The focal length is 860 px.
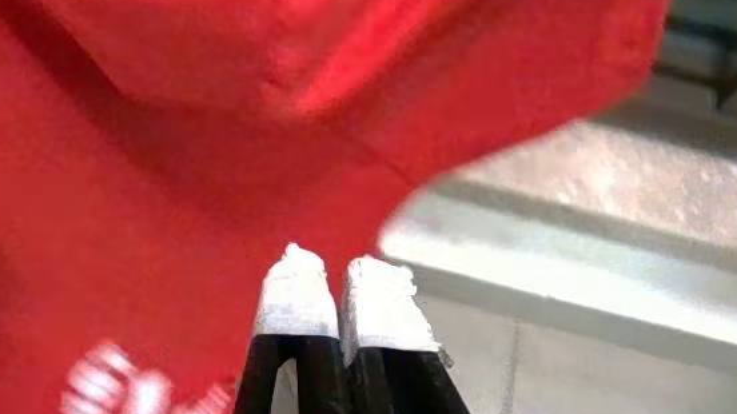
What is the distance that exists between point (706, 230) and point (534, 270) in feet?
0.64

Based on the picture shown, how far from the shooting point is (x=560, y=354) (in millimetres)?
955

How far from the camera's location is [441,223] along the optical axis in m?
0.86

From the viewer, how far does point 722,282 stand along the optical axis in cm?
86.7

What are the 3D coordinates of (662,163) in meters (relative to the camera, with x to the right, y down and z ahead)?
(0.238, -0.033, 0.757)

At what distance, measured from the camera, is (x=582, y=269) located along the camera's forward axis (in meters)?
0.89

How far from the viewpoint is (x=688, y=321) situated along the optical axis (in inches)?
36.60

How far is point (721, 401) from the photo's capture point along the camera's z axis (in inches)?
37.81

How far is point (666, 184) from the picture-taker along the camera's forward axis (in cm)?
74.9

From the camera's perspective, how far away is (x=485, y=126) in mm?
249

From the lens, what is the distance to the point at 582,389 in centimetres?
94.1

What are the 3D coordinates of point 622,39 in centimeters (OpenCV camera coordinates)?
(6.5, -4.3, 24.4)

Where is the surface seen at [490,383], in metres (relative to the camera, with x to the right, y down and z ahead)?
(0.127, 0.188, 0.927)
